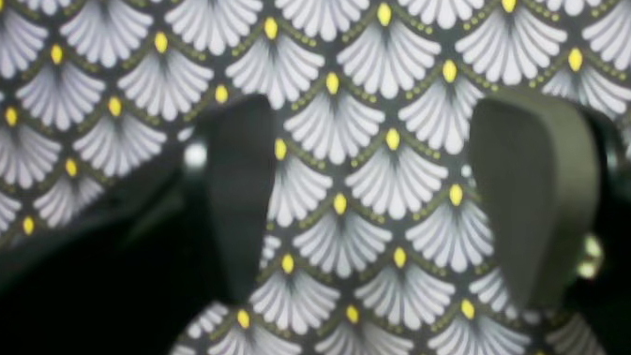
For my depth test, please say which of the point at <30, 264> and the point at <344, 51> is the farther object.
the point at <344, 51>

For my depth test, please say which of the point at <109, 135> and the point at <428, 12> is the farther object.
the point at <109, 135>

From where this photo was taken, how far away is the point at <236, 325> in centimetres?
~18.2 cm

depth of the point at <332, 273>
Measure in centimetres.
~16.8 cm

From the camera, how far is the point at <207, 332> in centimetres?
~18.5 cm

